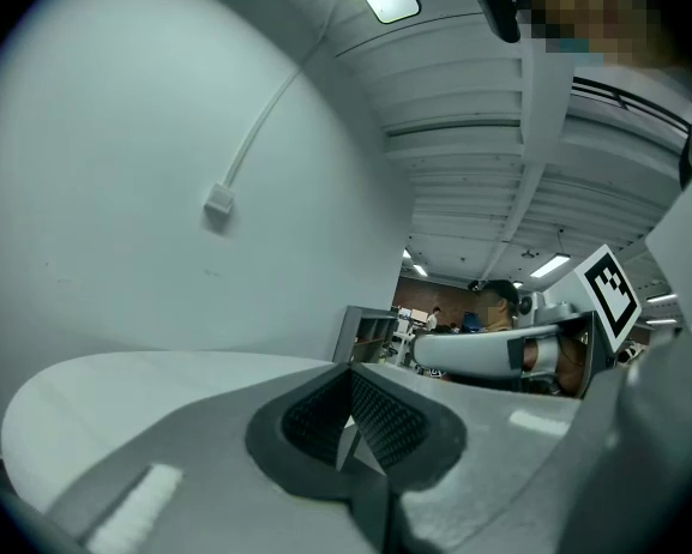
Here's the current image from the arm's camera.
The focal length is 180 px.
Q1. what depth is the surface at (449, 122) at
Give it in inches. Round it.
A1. Depth: 39 inches.

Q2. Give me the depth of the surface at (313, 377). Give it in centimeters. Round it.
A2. That's 9 centimeters.

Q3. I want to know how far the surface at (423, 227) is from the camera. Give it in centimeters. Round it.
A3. Maybe 294 centimeters.

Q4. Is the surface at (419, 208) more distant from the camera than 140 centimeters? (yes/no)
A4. yes

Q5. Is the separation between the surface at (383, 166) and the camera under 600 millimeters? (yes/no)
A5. no

